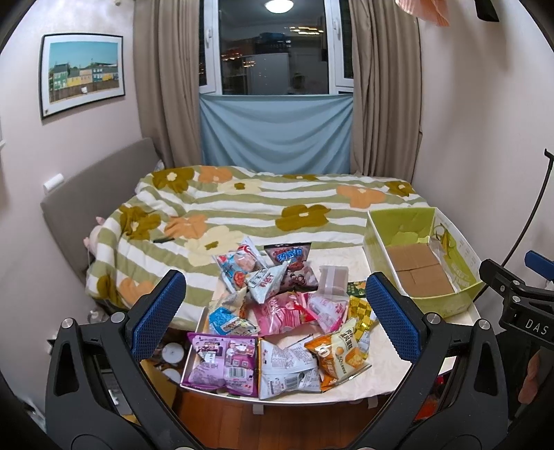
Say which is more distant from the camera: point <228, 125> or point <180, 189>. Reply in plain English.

Comparing point <180, 189> and point <228, 125>, the more distant object is point <228, 125>.

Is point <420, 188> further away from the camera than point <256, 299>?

yes

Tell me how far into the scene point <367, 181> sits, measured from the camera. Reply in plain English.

Point <367, 181> lies at roughly 1.43 m from the camera.

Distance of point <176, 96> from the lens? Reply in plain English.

From the lens, point <176, 96> is about 1.28 m away.

